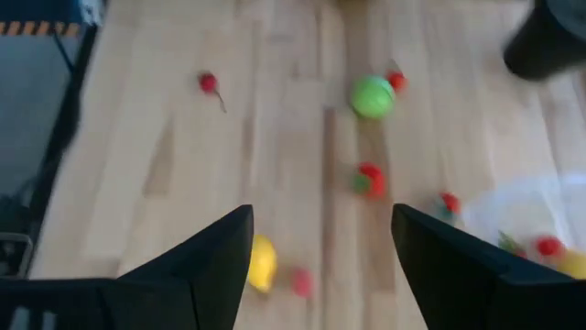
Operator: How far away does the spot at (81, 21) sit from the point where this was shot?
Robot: Roughly 0.415 metres.
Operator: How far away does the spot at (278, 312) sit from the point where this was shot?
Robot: Roughly 0.317 metres.
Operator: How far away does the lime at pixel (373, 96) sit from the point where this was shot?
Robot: Roughly 0.363 metres.
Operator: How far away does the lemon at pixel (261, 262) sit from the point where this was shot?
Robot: Roughly 0.295 metres.
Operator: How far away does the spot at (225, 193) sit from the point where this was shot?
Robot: Roughly 0.353 metres.
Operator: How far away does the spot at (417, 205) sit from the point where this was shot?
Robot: Roughly 0.361 metres.
